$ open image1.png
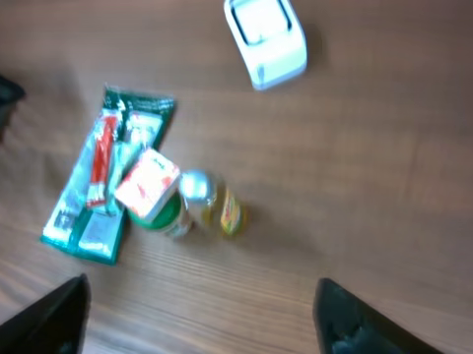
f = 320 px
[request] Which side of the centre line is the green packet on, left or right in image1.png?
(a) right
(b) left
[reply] b
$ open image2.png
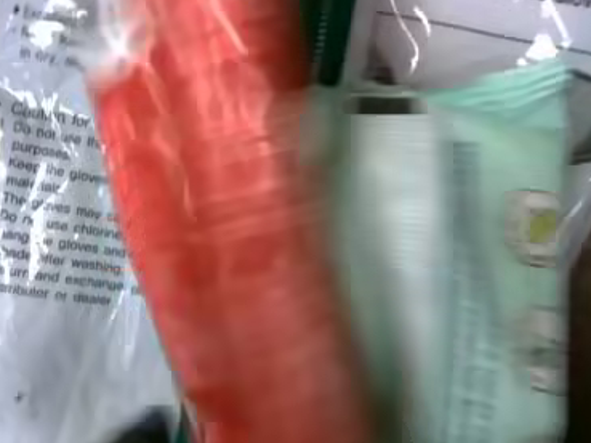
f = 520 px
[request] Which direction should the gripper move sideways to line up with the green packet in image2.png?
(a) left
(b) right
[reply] b
